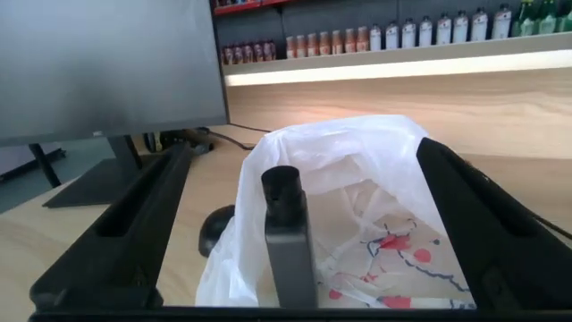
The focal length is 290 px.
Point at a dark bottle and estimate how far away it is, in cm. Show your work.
Pixel: (287, 224)
Edge pixels: (266, 240), (310, 235)
Span in the image = √((310 − 266)² + (240 − 235)²) = 44 px
Real span ≈ 3.4 cm
Depth = focal length × real span / span in the image = 290 × 3.4 / 44 = 22.4 cm
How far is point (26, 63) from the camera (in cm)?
54.7
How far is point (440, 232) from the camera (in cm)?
31.6
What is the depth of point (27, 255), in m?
0.445
